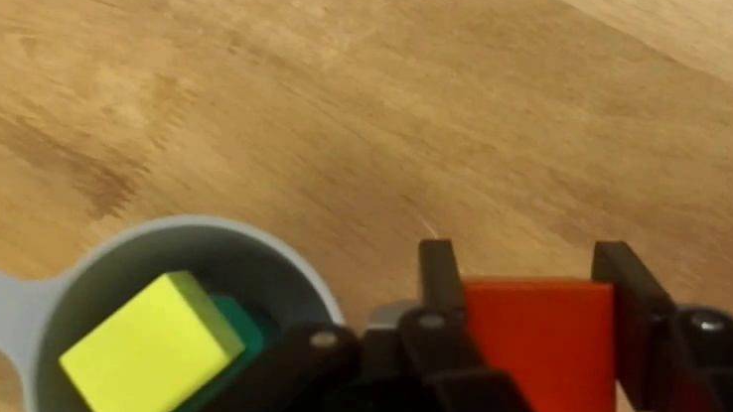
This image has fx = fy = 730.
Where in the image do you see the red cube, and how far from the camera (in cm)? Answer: 547,350, 15.0 cm
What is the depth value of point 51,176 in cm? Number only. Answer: 26.6
